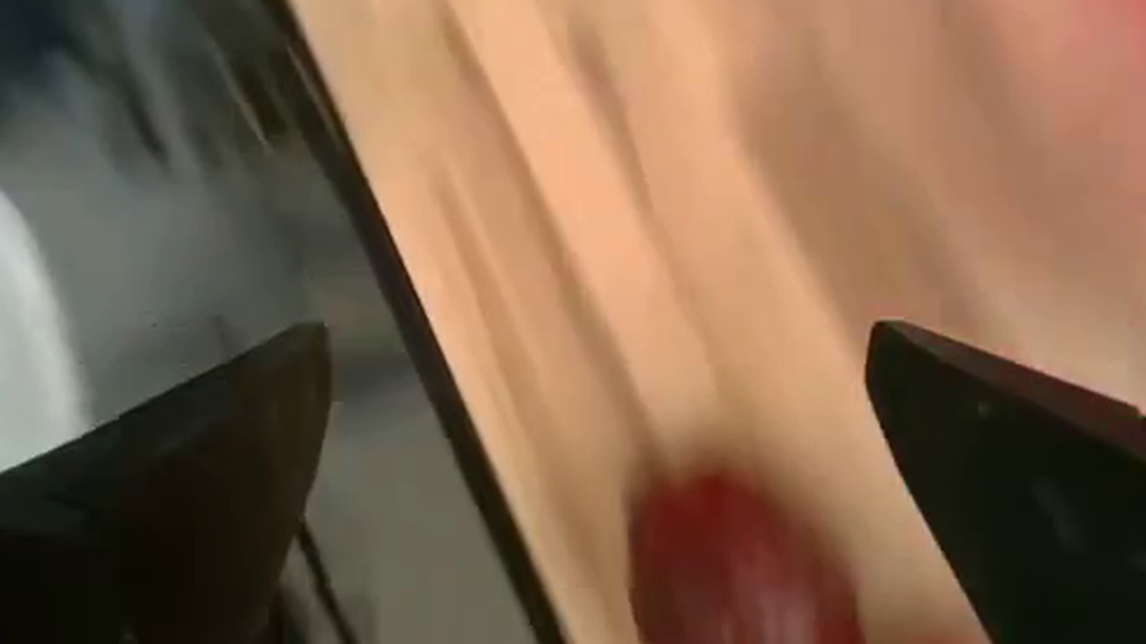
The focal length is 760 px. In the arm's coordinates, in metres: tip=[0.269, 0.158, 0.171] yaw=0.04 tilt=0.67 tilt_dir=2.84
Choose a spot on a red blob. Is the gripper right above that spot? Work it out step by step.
Red blob: pixel (729, 563)
Where the gripper would land: (902, 220)
Gap right in the picture: about -0.056 m
Gap up in the picture: about -0.147 m
Picture right, in the arm's axes = (cos(yaw), sin(yaw)) = (cos(0.04), sin(0.04)) = (0.999, 0.040)
Picture up, in the arm's axes = (-sin(yaw), cos(yaw)) = (-0.040, 0.999)
Move = gap right * picture right + gap up * picture up = -0.056 * (0.999, 0.040) + (-0.147) * (-0.040, 0.999) = (-0.050, -0.149) m
New position = tip + move = (0.269, 0.158) + (-0.050, -0.149) = (0.219, 0.009) m
Distance to move = sqrt((-0.050)^2 + (-0.149)^2) = 0.157 m
Lined up (within 0.02 m)? 0.157 >= 0.02, so no
